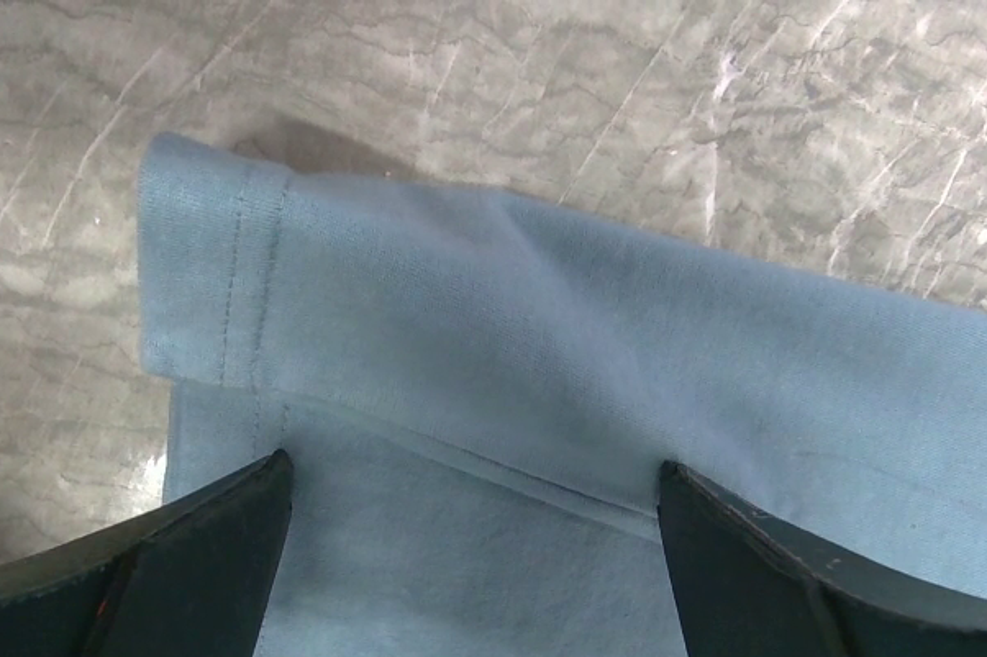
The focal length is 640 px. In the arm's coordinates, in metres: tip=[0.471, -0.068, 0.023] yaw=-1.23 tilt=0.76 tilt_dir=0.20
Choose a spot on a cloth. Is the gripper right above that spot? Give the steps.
Cloth: at (477, 367)
Going straight down, the gripper lands at: (471, 466)
Error right in the picture ~ 0.001 m
Error up in the picture ~ 0.025 m
Picture right, in the arm's axes = (cos(yaw), sin(yaw)) = (cos(-1.23), sin(-1.23)) = (0.334, -0.942)
Picture up, in the arm's axes = (-sin(yaw), cos(yaw)) = (0.942, 0.334)
Move = error right * picture right + error up * picture up = 0.001 * (0.334, -0.942) + 0.025 * (0.942, 0.334) = (0.024, 0.007) m
New position = tip + move = (0.471, -0.068) + (0.024, 0.007) = (0.495, -0.061) m
Length of the move = sqrt(0.024**2 + 0.007**2) = 0.025 m
Lined up (within 0.02 m)? 0.025 >= 0.02, so no
